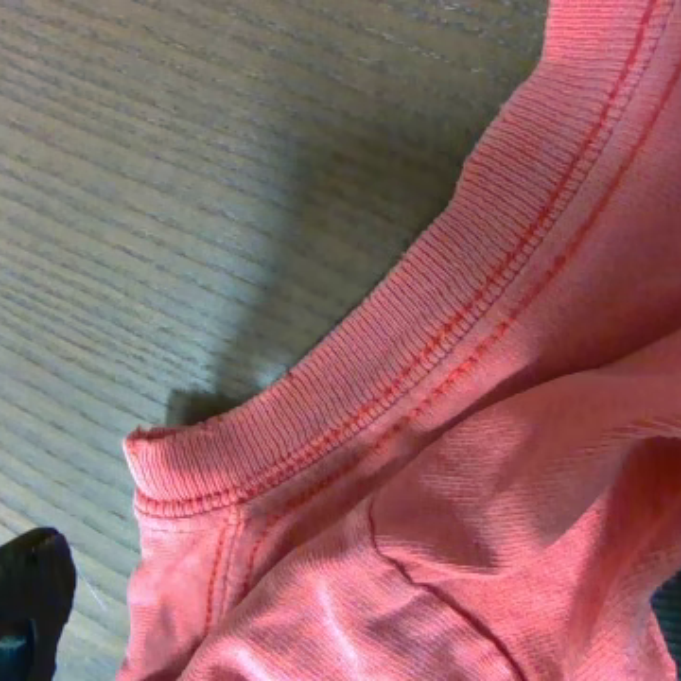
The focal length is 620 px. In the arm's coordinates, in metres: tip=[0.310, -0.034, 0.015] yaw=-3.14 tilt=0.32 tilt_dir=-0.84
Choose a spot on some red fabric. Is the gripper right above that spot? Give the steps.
Red fabric: at (642, 371)
Going straight down, the gripper lands at: (374, 512)
Error right in the picture ≈ 0.043 m
Error up in the picture ≈ 0.028 m
Picture right, in the arm's axes = (cos(yaw), sin(yaw)) = (cos(-3.14), sin(-3.14)) = (-1.000, -0.002)
Picture up, in the arm's axes = (-sin(yaw), cos(yaw)) = (0.002, -1.000)
Move = error right · picture right + error up · picture up = 0.043 · (-1.000, -0.002) + 0.028 · (0.002, -1.000) = (-0.043, -0.028) m
Target = tip + move = (0.310, -0.034) + (-0.043, -0.028) = (0.267, -0.062) m
Length of the move = √((-0.043)² + (-0.028)²) = 0.051 m
Lined up (within 0.02 m)? 0.051 ≥ 0.02, so no
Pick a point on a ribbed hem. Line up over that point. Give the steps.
Ribbed hem: at (203, 466)
Going straight down, the gripper lands at: (374, 512)
Error right in the picture ≈ -0.036 m
Error up in the picture ≈ 0.003 m
Picture right, in the arm's axes = (cos(yaw), sin(yaw)) = (cos(-3.14), sin(-3.14)) = (-1.000, -0.002)
Picture up, in the arm's axes = (-sin(yaw), cos(yaw)) = (0.002, -1.000)
Move = error right · picture right + error up · picture up = -0.036 · (-1.000, -0.002) + 0.003 · (0.002, -1.000) = (0.036, -0.003) m
Target = tip + move = (0.310, -0.034) + (0.036, -0.003) = (0.346, -0.037) m
Length of the move = √(0.036² + (-0.003)²) = 0.036 m
Lined up before moving (within 0.02 m)? 0.036 ≥ 0.02, so no
